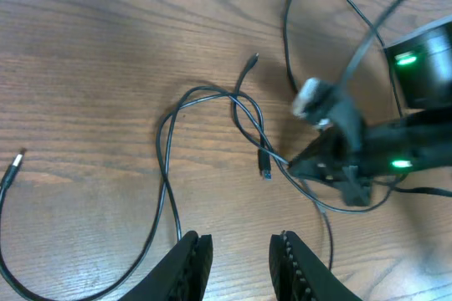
Question: Which way must you shift to be aligned with the small plug at column 13, row 168: left or right? Reply in plain English.
Answer: Left, I think.

Question: How much further along its pointing direction must the tool tip go to reach the level of the small plug at column 13, row 168? Reply in plain English.
Answer: About 0.166 m, forward only.

